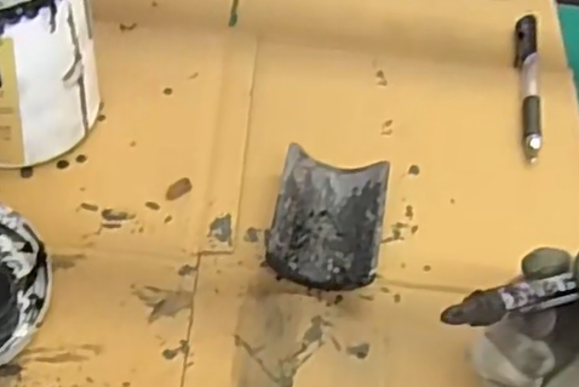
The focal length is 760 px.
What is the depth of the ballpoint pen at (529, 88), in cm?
53.6
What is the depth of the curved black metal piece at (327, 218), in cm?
46.2
